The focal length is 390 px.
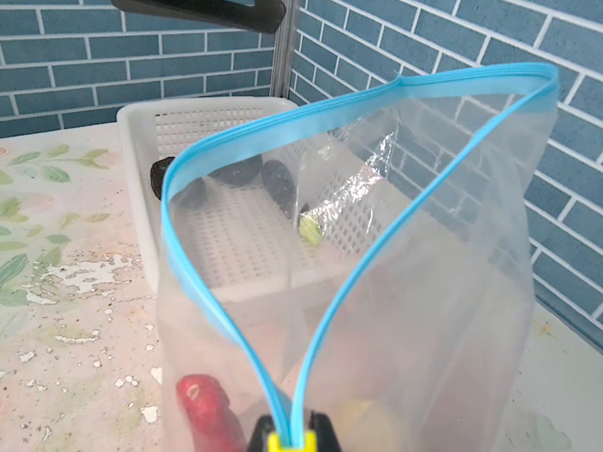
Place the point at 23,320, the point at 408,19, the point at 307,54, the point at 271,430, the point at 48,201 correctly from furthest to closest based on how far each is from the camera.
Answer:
the point at 307,54 → the point at 408,19 → the point at 48,201 → the point at 23,320 → the point at 271,430

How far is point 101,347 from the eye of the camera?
0.379 metres

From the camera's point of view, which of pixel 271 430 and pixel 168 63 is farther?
pixel 168 63

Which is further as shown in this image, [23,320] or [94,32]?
[94,32]

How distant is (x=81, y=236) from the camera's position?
478 mm

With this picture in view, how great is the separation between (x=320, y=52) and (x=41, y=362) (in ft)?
2.226

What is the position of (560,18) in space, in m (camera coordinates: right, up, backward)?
(0.296, 0.224, -0.455)

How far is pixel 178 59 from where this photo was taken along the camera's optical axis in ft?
2.432

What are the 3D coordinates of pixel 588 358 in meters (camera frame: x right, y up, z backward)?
(0.335, -0.144, -0.479)

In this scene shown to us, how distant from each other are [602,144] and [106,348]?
571 mm

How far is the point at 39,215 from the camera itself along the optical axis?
0.492 meters

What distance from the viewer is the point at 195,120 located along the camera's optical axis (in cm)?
57.5

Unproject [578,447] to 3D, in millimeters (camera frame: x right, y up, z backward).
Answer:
(267, -199, -399)

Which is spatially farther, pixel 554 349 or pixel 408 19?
pixel 408 19

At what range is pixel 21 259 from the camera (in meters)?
0.437

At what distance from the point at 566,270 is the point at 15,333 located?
2.095ft

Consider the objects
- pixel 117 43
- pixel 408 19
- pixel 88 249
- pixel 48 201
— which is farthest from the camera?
pixel 117 43

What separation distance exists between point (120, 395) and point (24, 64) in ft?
1.756

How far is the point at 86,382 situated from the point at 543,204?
1.833 feet

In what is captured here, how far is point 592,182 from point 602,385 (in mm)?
214

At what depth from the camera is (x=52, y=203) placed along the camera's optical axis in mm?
510

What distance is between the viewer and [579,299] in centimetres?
52.3

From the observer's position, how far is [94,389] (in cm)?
35.1
